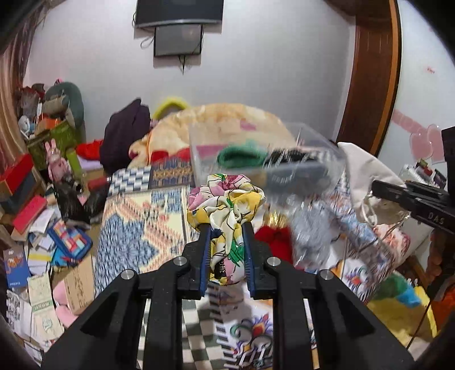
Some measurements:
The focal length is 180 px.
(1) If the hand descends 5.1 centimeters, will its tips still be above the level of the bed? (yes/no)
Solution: Yes.
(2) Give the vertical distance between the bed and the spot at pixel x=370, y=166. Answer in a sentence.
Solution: It's 11.3 centimeters up.
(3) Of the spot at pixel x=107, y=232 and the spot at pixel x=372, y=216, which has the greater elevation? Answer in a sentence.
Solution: The spot at pixel x=372, y=216 is higher.
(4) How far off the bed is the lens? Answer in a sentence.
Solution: It's 19.1 centimeters up.
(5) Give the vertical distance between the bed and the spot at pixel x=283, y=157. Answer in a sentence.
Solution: It's 6.3 centimeters up.
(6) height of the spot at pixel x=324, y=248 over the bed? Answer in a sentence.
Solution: It's 2.9 centimeters up.
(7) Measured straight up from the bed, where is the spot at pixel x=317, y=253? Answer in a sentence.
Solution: Its height is 2.7 centimeters.
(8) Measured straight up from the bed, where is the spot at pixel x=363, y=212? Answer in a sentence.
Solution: Its height is 8.1 centimeters.
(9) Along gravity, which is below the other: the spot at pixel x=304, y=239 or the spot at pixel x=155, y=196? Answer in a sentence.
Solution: It's the spot at pixel x=155, y=196.
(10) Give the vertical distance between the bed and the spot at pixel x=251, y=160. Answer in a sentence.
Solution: It's 8.2 centimeters up.
